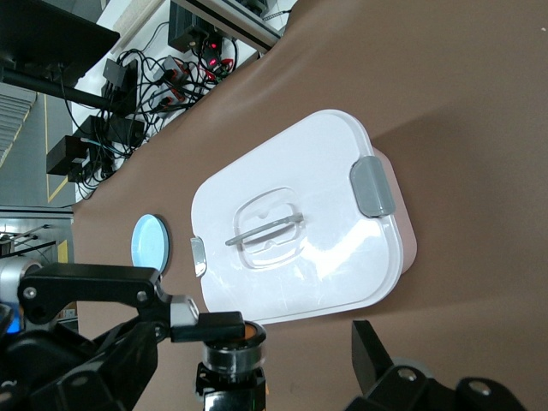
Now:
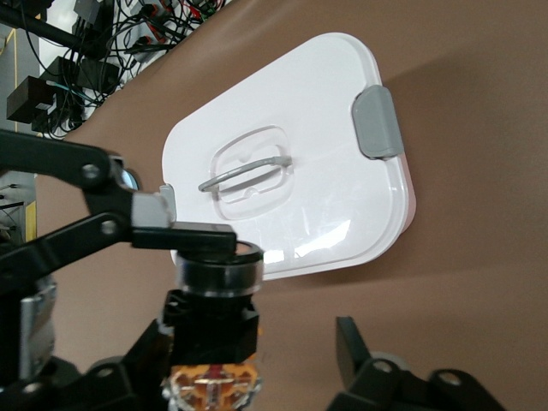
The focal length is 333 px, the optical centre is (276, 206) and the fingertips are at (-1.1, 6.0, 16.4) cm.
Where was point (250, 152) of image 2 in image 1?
[267, 210]
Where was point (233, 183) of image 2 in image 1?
[254, 237]
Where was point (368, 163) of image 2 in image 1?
[367, 220]
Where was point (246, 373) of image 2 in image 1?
out of view
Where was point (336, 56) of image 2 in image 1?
[333, 131]
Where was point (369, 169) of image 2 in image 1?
[368, 225]
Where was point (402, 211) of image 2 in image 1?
[398, 260]
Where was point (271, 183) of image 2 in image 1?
[287, 237]
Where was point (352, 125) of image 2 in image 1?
[351, 189]
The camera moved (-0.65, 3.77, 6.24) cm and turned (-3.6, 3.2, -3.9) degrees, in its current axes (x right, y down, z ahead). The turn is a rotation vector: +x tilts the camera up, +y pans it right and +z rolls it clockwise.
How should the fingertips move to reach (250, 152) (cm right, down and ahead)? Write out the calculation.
Match in image 1: (267, 210)
Lens distortion: small
With the camera's turn undone = (267, 210) rotated by (3.6, -3.2, 3.9) degrees = (249, 188)
Shift in y = 188 - 152 = 36 px
Pixels from centre = 188 - 206 = -18 px
Depth = (focal length · move down - pixels from centre · move ahead) / shift = (333 · 3.77 - (-18) · 6.24) / 36 = (1255.41 - (-112.32)) / 36 = 1367.73 / 36 = 38.0 cm
Right of the camera = (x - centre x) · depth / focal length = (250 - 276) · 38.0 / 333 = -3.0 cm
Down from the camera = (y - centre y) · depth / focal length = (152 - 206) · 38.0 / 333 = -6.2 cm
Offset = (right, down, depth) - fingertips = (-3.0, -6.2, 38.0) - (-1.1, 6.0, 16.4) = (-1.9, -12.2, 21.6) cm
Is that point where the fingertips would close? no
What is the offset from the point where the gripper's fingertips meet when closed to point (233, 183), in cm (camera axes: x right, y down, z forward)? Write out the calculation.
Match in image 1: (254, 237)
Lens distortion: small
With the camera's turn undone = (254, 237) rotated by (3.6, -3.2, 3.9) degrees = (234, 214)
Shift in y = 214 - 183 = 31 px
Pixels from centre = 214 - 206 = 8 px
Depth = (focal length · move down - pixels from centre · move ahead) / shift = (333 · 3.77 - 8 · 6.24) / 31 = (1255.41 - 49.92) / 31 = 1205.49 / 31 = 38.9 cm
Right of the camera = (x - centre x) · depth / focal length = (233 - 276) · 38.9 / 333 = -5.0 cm
Down from the camera = (y - centre y) · depth / focal length = (183 - 206) · 38.9 / 333 = -2.7 cm
Offset = (right, down, depth) - fingertips = (-5.0, -2.7, 38.9) - (-1.1, 6.0, 16.4) = (-3.9, -8.7, 22.5) cm
Is that point where the fingertips would close? no
